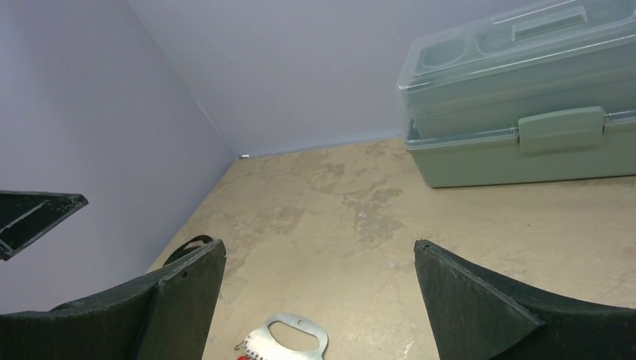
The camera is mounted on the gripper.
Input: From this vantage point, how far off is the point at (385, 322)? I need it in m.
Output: 0.447m.
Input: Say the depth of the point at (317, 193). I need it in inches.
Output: 28.9in.
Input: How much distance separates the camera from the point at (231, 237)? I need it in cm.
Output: 75.3cm.
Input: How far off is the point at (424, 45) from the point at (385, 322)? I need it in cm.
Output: 45.0cm.
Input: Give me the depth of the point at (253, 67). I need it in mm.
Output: 822mm.
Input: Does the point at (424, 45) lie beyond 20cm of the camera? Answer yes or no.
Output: Yes.
